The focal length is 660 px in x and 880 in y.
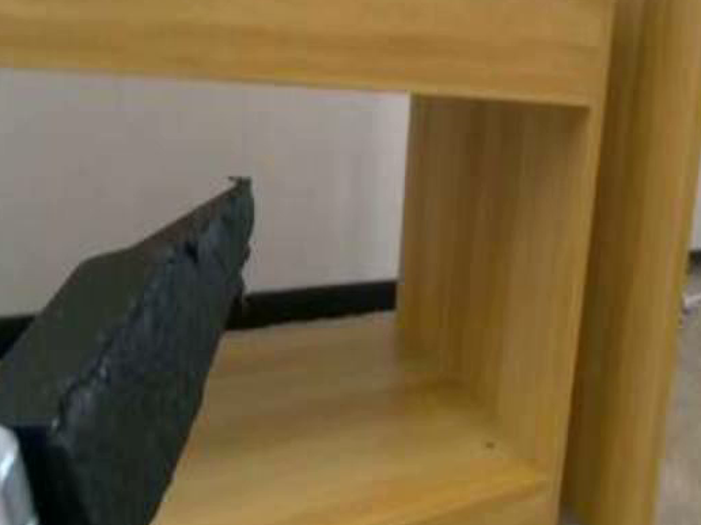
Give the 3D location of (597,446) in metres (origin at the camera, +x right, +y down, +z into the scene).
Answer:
(0.265, 0.151, 0.686)

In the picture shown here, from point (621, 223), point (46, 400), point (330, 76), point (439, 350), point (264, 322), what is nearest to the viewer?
point (46, 400)

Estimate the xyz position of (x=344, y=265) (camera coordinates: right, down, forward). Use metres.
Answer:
(-0.007, 0.003, 1.212)

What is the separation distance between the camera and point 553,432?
634 mm

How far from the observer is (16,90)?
0.989m

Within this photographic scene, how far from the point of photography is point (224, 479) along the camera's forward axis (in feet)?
2.111

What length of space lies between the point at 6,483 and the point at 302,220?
109.6 centimetres

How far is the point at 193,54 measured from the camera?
44.4 centimetres

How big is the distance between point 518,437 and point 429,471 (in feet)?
0.344

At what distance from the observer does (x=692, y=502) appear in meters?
0.762

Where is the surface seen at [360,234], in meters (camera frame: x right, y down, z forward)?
(0.022, -0.039, 1.208)

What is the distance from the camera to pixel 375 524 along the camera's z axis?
591 millimetres

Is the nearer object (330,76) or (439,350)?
(330,76)

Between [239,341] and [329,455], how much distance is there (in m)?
0.252

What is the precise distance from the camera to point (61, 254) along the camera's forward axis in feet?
3.477

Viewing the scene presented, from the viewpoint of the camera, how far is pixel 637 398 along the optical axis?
62.9cm

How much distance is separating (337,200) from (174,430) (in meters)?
1.083

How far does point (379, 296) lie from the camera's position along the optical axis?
4.086 feet

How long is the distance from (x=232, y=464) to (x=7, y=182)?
554mm

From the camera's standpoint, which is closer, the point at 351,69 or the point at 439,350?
the point at 351,69

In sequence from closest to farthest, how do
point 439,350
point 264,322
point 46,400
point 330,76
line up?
point 46,400, point 330,76, point 439,350, point 264,322

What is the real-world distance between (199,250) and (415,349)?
801mm

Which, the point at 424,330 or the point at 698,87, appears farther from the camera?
the point at 424,330
